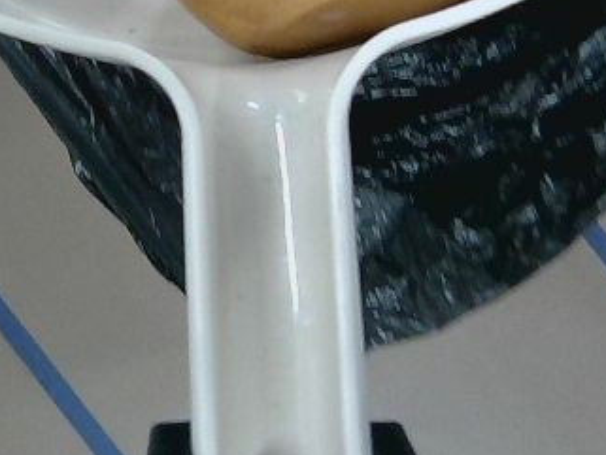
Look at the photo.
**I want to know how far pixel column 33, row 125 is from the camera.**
Approximately 40.1 centimeters.

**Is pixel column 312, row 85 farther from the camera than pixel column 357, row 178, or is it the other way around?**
pixel column 357, row 178

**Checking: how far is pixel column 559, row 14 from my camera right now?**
Estimated at 27.1 centimeters.

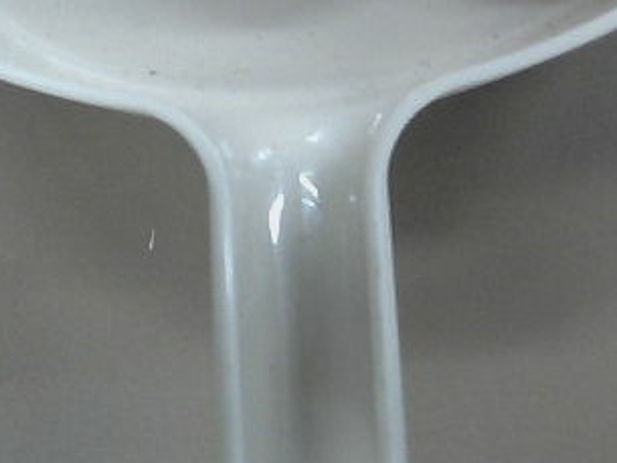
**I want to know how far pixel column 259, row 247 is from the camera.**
Approximately 15.6 centimeters.

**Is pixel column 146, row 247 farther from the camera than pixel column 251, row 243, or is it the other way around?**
pixel column 146, row 247

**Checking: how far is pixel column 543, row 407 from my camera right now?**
Estimated at 23.0 centimeters.

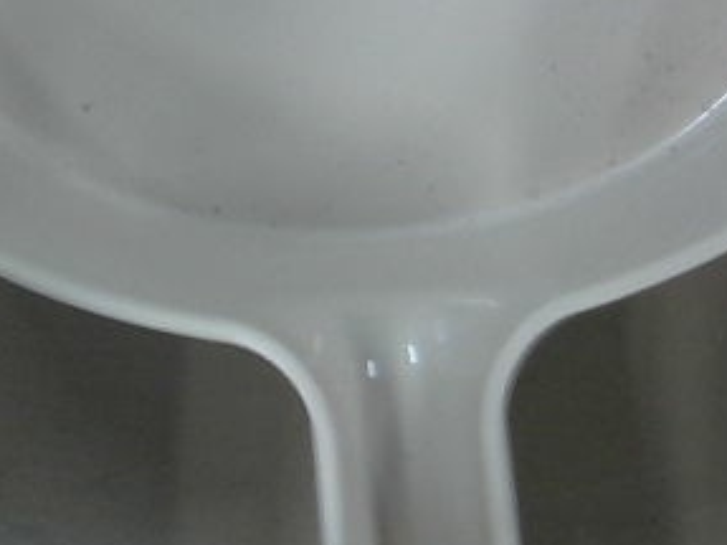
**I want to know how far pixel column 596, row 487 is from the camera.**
Approximately 24.2 centimeters.

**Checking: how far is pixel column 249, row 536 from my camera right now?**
Estimated at 24.5 centimeters.

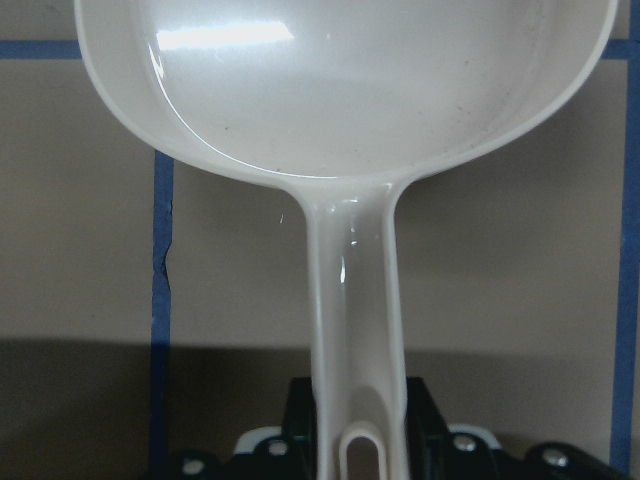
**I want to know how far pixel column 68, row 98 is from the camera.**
Approximately 24.6 centimeters.

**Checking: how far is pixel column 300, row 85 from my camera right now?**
Estimated at 22.8 centimeters.

